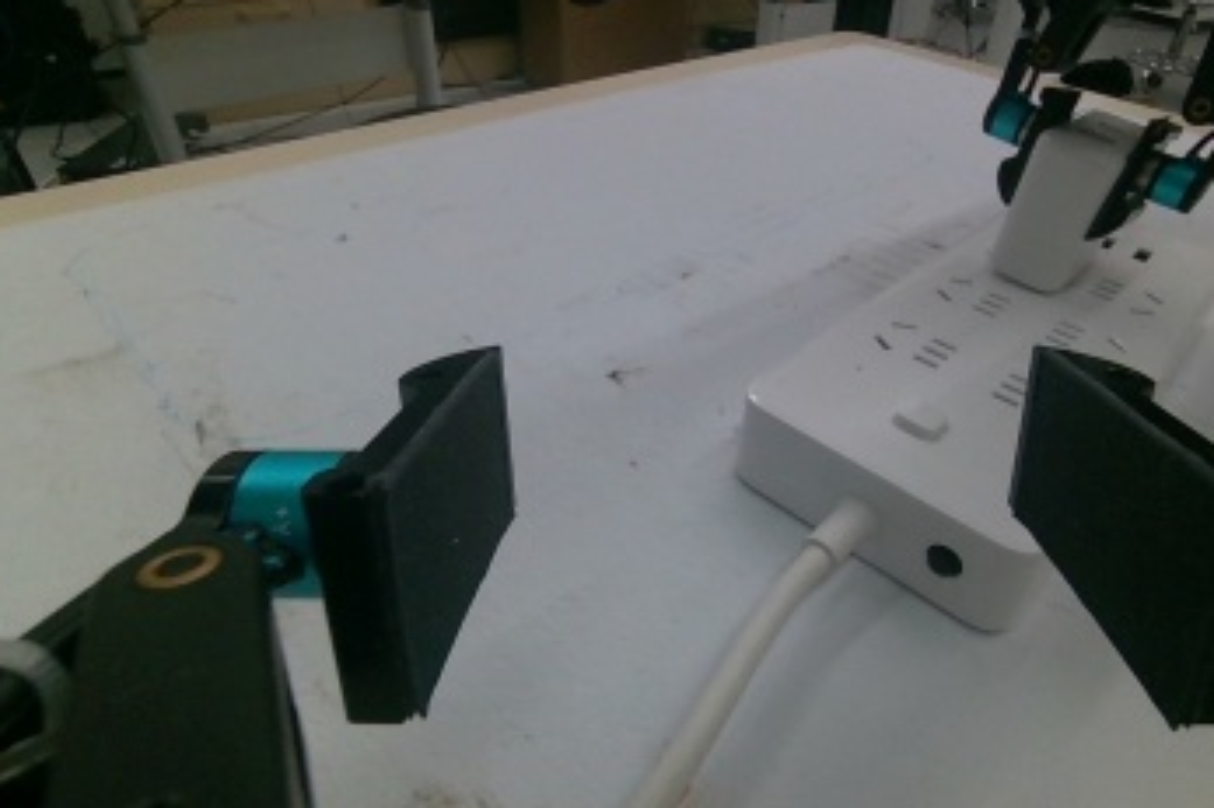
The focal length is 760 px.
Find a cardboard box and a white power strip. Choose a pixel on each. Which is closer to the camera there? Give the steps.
Cardboard box: pixel (600, 12), depth ≈ 248.4 cm
White power strip: pixel (883, 414), depth ≈ 20.8 cm
Compare the depths: 20.8 < 248.4
Closer to the camera: white power strip
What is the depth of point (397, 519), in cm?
7.2
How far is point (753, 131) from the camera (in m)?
0.471
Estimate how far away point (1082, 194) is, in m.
0.247
